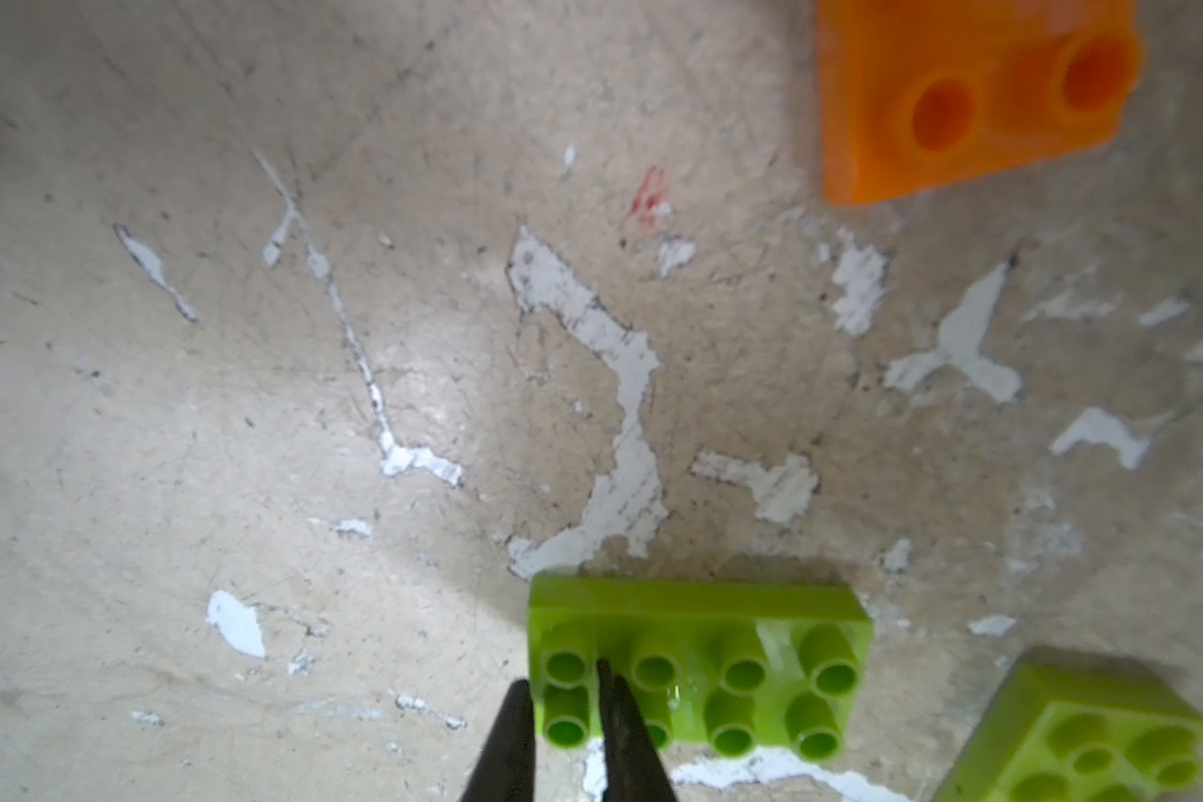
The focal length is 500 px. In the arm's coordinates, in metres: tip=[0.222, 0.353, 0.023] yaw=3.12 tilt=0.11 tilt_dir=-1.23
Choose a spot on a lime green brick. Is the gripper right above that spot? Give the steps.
Lime green brick: at (698, 665)
Spot straight below the gripper: (566, 708)
Gap right in the picture ≈ 0.024 m
Gap up in the picture ≈ 0.008 m
Picture right, in the arm's axes = (cos(yaw), sin(yaw)) = (cos(3.12), sin(3.12)) = (-1.000, 0.022)
Picture up, in the arm's axes = (-sin(yaw), cos(yaw)) = (-0.022, -1.000)
Move = gap right * picture right + gap up * picture up = 0.024 * (-1.000, 0.022) + 0.008 * (-0.022, -1.000) = (-0.024, -0.007) m
Goal = tip + move = (0.222, 0.353) + (-0.024, -0.007) = (0.198, 0.346) m
Length of the move = sqrt((-0.024)^2 + (-0.007)^2) = 0.025 m
Lined up (within 0.02 m)? 0.025 >= 0.02, so no
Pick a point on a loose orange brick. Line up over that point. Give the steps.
Loose orange brick: at (974, 75)
Spot straight below the gripper: (566, 708)
Gap right in the picture ≈ 0.046 m
Gap up in the picture ≈ 0.095 m
Picture right, in the arm's axes = (cos(yaw), sin(yaw)) = (cos(3.12), sin(3.12)) = (-1.000, 0.022)
Picture up, in the arm's axes = (-sin(yaw), cos(yaw)) = (-0.022, -1.000)
Move = gap right * picture right + gap up * picture up = 0.046 * (-1.000, 0.022) + 0.095 * (-0.022, -1.000) = (-0.048, -0.094) m
Goal = tip + move = (0.222, 0.353) + (-0.048, -0.094) = (0.174, 0.259) m
Length of the move = sqrt((-0.048)^2 + (-0.094)^2) = 0.106 m
Lined up before moving (within 0.02 m)? 0.106 >= 0.02, so no
